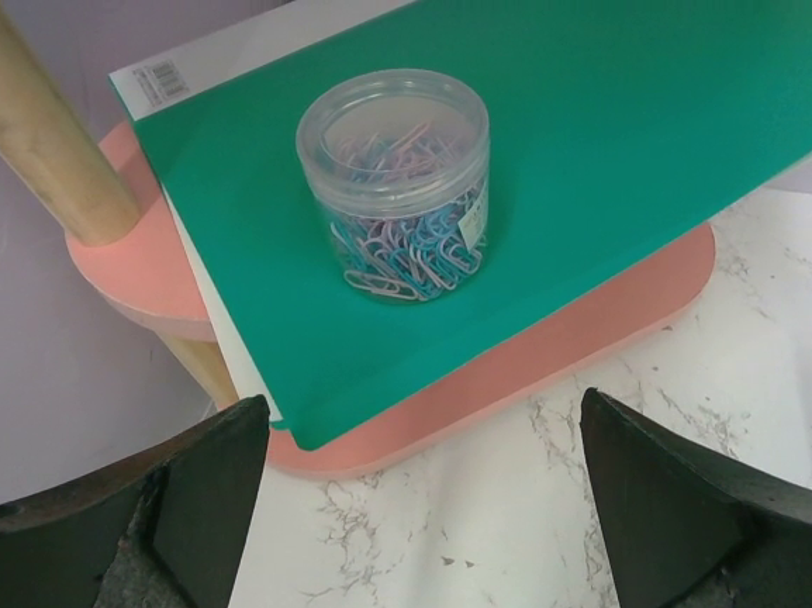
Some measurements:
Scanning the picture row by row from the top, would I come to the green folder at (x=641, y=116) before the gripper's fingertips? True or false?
true

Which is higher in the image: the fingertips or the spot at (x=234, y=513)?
the fingertips

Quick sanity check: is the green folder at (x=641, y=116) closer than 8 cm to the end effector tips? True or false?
false

